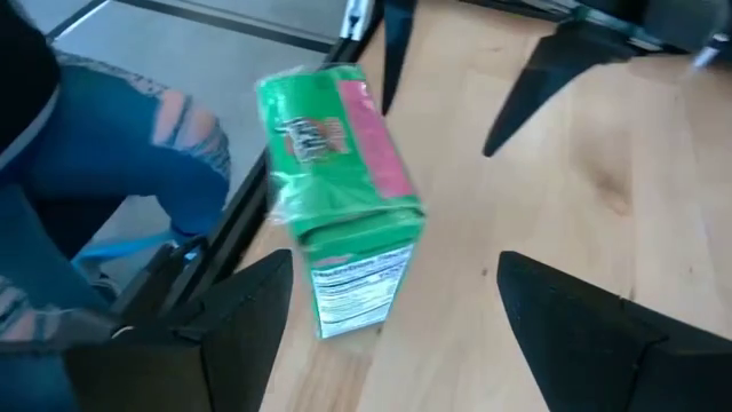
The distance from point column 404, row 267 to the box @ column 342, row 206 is 4 centimetres.
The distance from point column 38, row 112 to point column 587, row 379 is 68 centimetres.
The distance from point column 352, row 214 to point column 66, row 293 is 54 centimetres.
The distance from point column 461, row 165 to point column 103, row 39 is 196 centimetres.
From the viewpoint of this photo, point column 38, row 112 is 51 centimetres away.
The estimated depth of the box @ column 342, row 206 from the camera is 11 centimetres.
